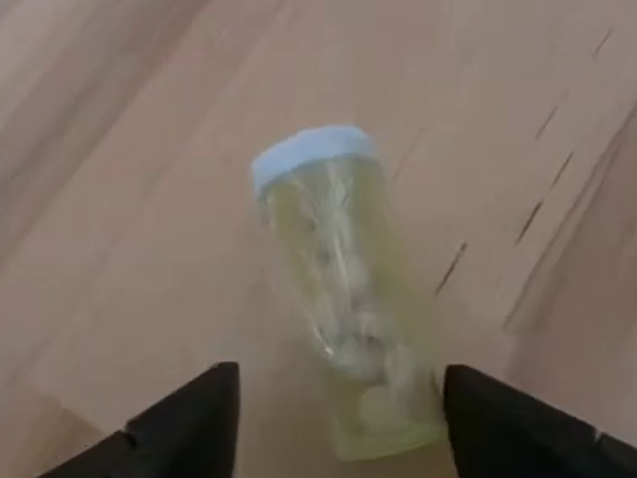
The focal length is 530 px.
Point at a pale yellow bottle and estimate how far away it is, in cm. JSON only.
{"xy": [317, 171], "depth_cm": 11.1}
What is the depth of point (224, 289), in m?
0.12
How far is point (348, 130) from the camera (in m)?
0.13
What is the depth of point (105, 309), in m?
0.12
